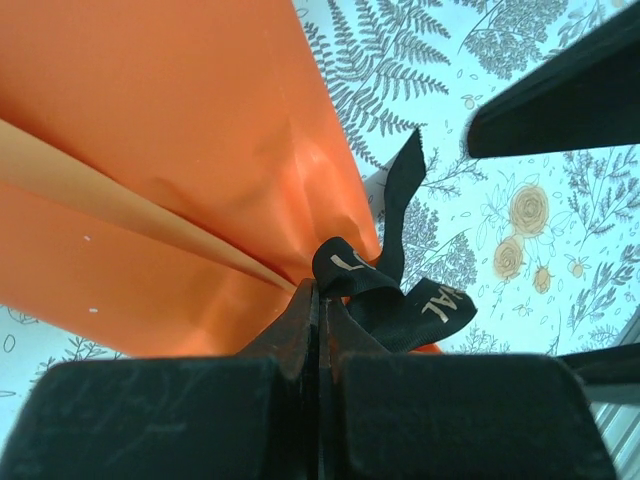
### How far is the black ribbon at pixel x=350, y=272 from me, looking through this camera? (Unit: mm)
around 130 mm

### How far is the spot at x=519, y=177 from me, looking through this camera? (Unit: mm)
around 289 mm

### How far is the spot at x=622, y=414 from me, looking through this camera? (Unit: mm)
around 342 mm

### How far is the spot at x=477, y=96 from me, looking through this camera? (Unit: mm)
around 273 mm

